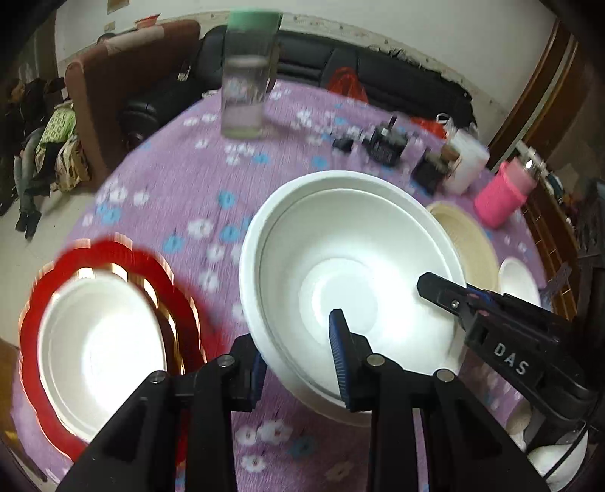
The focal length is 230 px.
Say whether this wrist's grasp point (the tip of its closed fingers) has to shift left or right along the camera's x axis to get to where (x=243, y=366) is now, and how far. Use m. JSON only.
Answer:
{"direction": "left", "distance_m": 0.022}

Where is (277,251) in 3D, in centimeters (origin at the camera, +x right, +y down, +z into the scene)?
(-1.4, -0.2, 13.5)

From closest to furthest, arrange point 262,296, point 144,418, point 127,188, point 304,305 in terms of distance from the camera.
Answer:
1. point 144,418
2. point 262,296
3. point 304,305
4. point 127,188

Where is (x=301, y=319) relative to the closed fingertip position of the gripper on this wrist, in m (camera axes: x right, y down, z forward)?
(0.000, 0.006, 0.011)

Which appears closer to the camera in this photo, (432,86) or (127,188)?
(127,188)

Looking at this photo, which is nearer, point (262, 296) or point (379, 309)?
point (262, 296)

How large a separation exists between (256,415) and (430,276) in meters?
0.167

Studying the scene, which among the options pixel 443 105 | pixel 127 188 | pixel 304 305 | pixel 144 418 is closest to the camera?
pixel 144 418

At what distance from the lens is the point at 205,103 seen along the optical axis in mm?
364

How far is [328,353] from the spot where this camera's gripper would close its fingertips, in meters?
0.029

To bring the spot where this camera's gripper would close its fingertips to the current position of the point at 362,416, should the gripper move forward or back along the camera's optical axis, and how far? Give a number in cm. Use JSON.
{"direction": "back", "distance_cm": 4.7}

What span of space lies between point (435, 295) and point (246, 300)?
0.119 metres

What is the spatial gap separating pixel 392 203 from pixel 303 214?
68 mm

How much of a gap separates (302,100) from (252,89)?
228 mm

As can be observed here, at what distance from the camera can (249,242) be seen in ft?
0.360

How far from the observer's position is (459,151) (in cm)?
31.8

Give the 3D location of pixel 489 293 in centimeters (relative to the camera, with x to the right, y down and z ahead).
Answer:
(13.1, 2.7, 12.3)

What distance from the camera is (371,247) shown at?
171mm

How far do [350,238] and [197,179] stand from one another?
207 mm

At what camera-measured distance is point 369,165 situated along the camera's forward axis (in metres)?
0.352

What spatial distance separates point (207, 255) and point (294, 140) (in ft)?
0.789

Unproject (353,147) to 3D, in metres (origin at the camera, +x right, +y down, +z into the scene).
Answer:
(0.089, -0.187, 0.368)

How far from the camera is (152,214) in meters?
0.221

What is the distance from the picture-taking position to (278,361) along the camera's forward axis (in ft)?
0.287

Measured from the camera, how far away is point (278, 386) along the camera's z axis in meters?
0.167

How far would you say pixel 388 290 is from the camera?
0.164m

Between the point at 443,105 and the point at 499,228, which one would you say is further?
the point at 443,105
